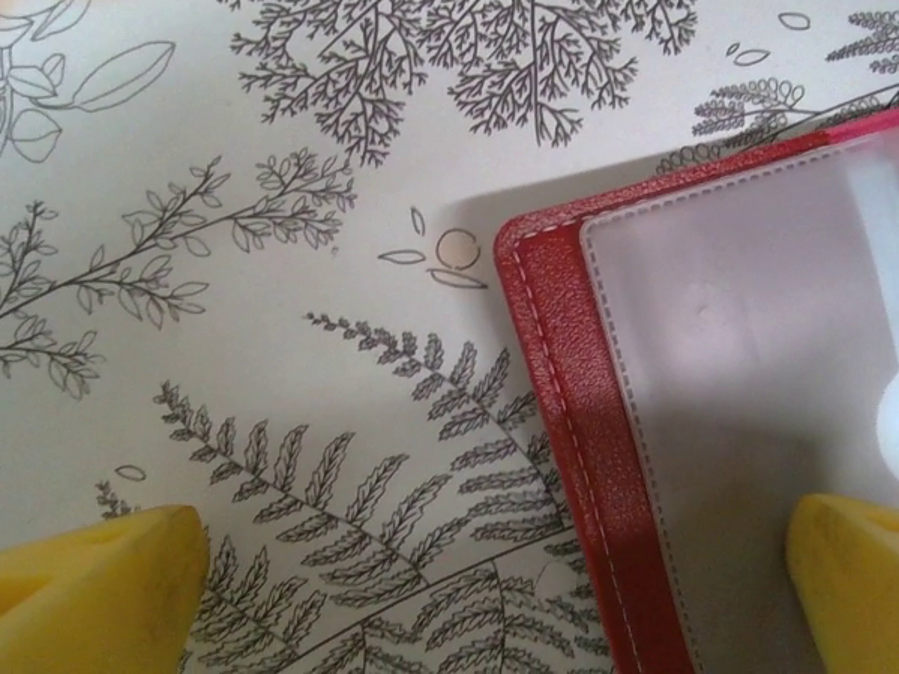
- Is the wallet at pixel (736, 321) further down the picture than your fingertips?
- No.
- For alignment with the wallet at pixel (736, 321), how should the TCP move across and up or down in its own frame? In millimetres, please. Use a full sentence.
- The in-plane displacement from the gripper axis to the wallet at pixel (736, 321) amounts to 41 millimetres to the right and 28 millimetres up.
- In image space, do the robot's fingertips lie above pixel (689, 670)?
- Yes.
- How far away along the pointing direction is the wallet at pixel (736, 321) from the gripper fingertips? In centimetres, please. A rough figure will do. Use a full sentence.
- To be level with the wallet at pixel (736, 321), the gripper must still advance 2 centimetres.
